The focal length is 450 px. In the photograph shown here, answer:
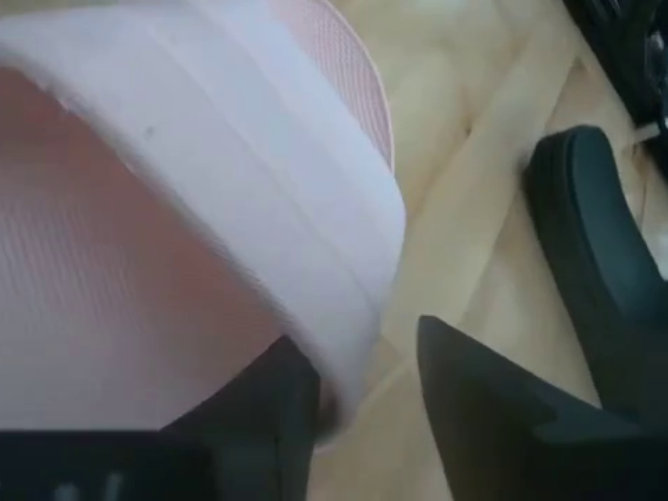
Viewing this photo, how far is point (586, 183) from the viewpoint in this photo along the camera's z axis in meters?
0.255

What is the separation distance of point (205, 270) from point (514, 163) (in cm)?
21.6

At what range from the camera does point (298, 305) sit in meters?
0.089

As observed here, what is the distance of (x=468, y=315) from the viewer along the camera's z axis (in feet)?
0.675

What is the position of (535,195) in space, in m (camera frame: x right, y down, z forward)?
(0.117, -0.032, 0.263)

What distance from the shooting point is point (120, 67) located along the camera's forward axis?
7.8 centimetres

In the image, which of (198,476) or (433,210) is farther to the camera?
(433,210)

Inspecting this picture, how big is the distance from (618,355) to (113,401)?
9.96 inches

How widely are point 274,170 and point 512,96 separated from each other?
0.260 m

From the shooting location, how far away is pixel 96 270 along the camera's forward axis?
11.4 centimetres

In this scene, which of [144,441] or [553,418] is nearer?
[144,441]

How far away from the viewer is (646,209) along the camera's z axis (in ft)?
1.331

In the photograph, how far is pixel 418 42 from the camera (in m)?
0.247

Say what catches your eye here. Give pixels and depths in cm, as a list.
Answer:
- wide strap (306, 301): 9.0 cm

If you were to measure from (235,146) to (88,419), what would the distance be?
7.3 cm

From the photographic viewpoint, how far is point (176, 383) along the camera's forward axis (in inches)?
4.64

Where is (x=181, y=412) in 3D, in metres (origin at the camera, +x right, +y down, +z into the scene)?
(-0.040, 0.042, 0.117)

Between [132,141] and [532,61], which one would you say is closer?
[132,141]
